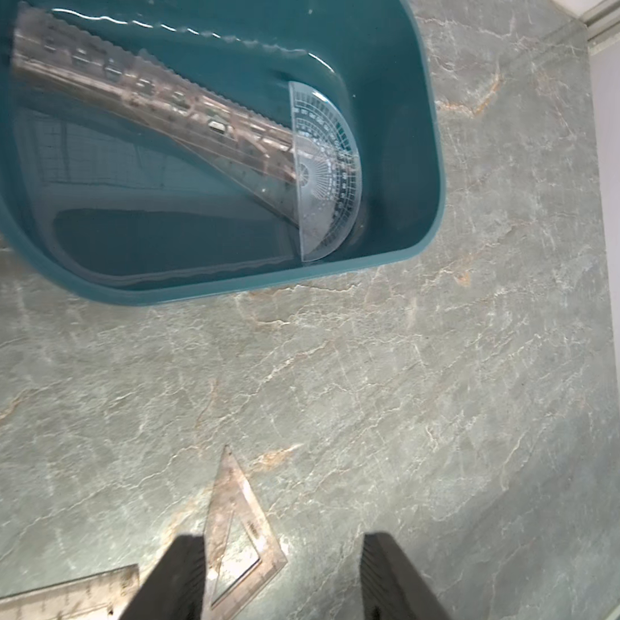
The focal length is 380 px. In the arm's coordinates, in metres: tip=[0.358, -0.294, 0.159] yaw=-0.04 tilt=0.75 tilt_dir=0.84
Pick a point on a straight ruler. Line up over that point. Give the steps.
Straight ruler: at (151, 94)
Where the gripper would land: (149, 453)
Gap right in the image ≈ -0.008 m
Gap up in the image ≈ 0.182 m
Image right, in the arm's axes = (cos(yaw), sin(yaw)) = (cos(-0.04), sin(-0.04)) = (0.999, -0.040)
Image up, in the arm's axes = (-sin(yaw), cos(yaw)) = (0.040, 0.999)
Move = gap right × image right + gap up × image up = -0.008 × (0.999, -0.040) + 0.182 × (0.040, 0.999) = (-0.001, 0.182) m
Goal = tip + move = (0.358, -0.294) + (-0.001, 0.182) = (0.357, -0.112) m
Distance to move = √((-0.001)² + 0.182²) = 0.182 m
Lined up before moving (within 0.02 m)? 0.182 ≥ 0.02, so no
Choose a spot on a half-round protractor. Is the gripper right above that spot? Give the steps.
Half-round protractor: at (327, 171)
Where the gripper would land: (149, 453)
Gap right in the image ≈ 0.112 m
Gap up in the image ≈ 0.173 m
Image right, in the arm's axes = (cos(yaw), sin(yaw)) = (cos(-0.04), sin(-0.04)) = (0.999, -0.040)
Image up, in the arm's axes = (-sin(yaw), cos(yaw)) = (0.040, 0.999)
Move = gap right × image right + gap up × image up = 0.112 × (0.999, -0.040) + 0.173 × (0.040, 0.999) = (0.119, 0.168) m
Goal = tip + move = (0.358, -0.294) + (0.119, 0.168) = (0.477, -0.126) m
Distance to move = √(0.119² + 0.168²) = 0.206 m
Lined up (within 0.02 m)? 0.206 ≥ 0.02, so no
